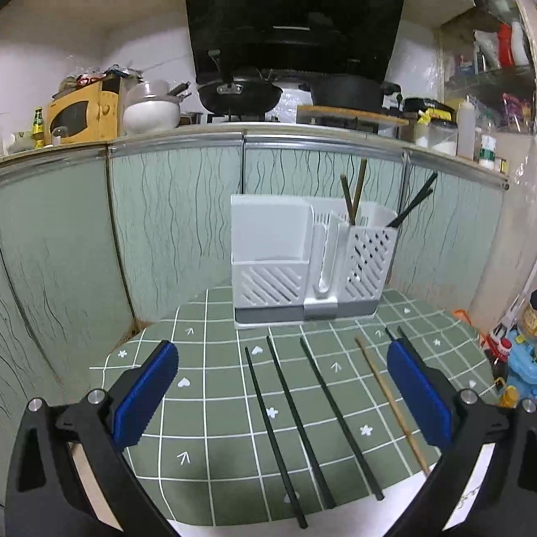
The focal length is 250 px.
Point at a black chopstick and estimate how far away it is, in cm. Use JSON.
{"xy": [358, 454], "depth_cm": 20.3}
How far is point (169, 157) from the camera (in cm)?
61.5
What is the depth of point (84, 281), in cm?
58.3
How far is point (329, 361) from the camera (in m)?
0.324
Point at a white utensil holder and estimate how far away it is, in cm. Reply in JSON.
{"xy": [300, 263], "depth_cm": 33.9}
